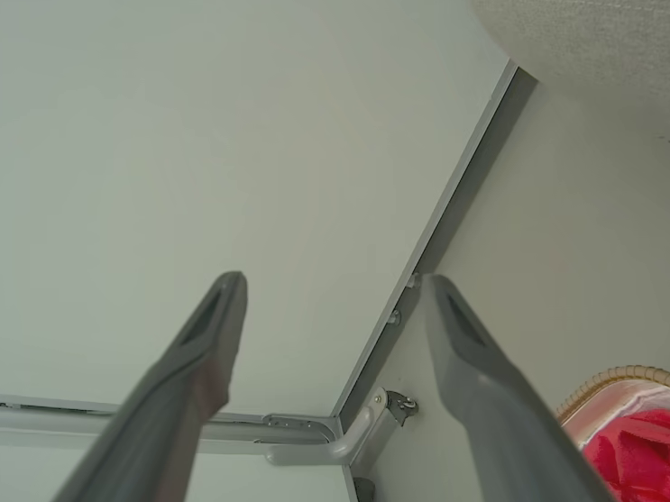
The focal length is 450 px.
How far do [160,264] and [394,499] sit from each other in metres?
0.604

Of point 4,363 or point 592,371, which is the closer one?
point 592,371

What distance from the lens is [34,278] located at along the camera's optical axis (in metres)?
0.661

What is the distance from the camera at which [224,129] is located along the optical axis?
0.618 m

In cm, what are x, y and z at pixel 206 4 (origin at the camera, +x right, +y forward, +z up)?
(-15.9, 53.7, 30.6)

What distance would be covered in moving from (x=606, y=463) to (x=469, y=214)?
48.8 centimetres

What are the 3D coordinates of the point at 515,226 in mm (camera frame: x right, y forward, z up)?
(271, 678, 36)

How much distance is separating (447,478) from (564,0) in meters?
0.681

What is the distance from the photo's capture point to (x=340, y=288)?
0.803 meters

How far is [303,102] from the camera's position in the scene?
24.53 inches

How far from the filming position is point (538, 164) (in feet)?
2.152

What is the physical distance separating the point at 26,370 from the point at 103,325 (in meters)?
0.169

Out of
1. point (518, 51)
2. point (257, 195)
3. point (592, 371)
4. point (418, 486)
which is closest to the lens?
point (518, 51)

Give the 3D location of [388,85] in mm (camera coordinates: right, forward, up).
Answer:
(76, 635, 237)

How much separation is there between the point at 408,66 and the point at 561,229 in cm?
30.6

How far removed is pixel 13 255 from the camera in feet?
2.074

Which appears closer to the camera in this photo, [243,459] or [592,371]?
[592,371]

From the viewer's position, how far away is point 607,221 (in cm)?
53.9

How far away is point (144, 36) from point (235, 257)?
345mm

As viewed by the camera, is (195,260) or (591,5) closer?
(591,5)

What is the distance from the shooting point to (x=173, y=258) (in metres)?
0.703

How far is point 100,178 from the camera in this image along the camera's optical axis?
611mm

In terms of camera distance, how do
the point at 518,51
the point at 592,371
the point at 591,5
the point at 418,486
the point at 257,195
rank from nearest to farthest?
the point at 591,5
the point at 518,51
the point at 592,371
the point at 257,195
the point at 418,486
